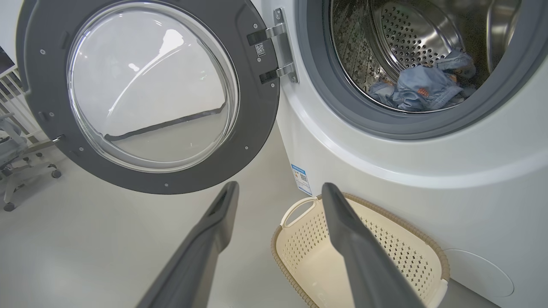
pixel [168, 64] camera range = 0.33 metres.
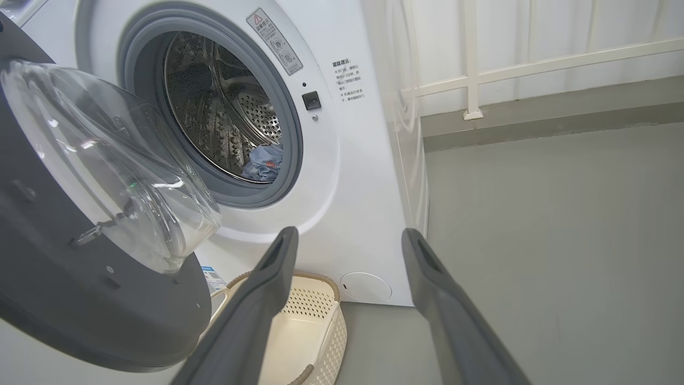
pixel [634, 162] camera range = 0.68 metres.
